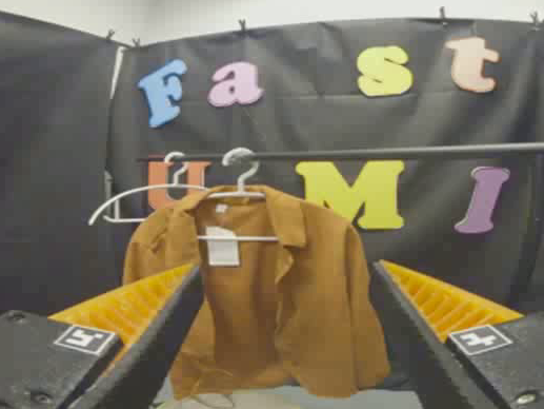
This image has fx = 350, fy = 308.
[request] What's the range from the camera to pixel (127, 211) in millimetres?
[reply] 1407
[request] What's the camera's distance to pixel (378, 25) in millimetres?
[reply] 999
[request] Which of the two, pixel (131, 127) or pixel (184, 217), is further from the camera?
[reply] pixel (131, 127)
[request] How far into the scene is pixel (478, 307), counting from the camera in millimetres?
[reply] 97
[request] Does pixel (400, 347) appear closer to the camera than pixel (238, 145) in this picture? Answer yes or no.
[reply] Yes.
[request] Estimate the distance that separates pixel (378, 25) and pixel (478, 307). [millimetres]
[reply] 1224
